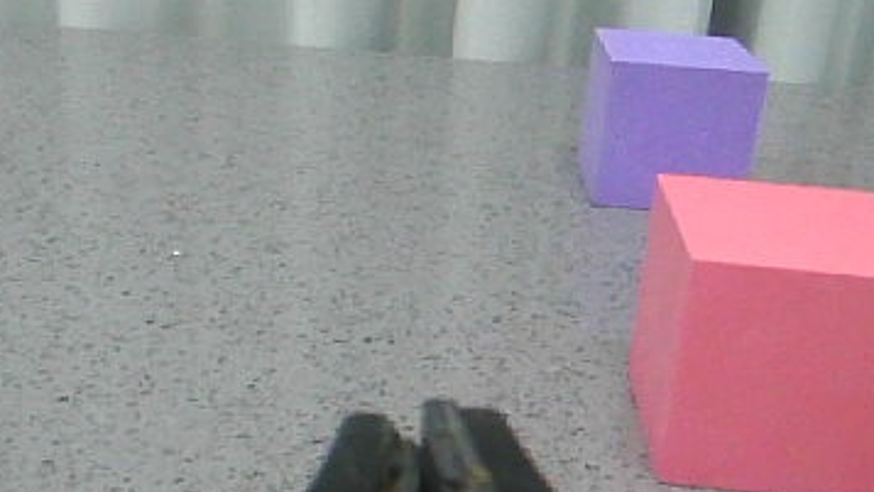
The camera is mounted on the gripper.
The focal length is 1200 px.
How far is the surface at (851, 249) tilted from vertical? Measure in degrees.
About 89 deg.

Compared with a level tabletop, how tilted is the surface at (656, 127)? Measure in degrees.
About 90 deg.

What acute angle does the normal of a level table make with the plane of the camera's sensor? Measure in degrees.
About 22 deg.

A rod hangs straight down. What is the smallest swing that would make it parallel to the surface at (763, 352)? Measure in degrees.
About 0 deg.

